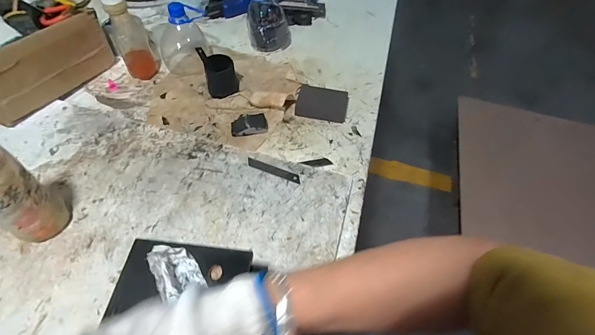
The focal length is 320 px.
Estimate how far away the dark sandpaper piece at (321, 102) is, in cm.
63.9
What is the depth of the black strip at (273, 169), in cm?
54.2
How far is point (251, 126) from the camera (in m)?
0.589
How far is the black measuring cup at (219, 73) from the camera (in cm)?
63.1
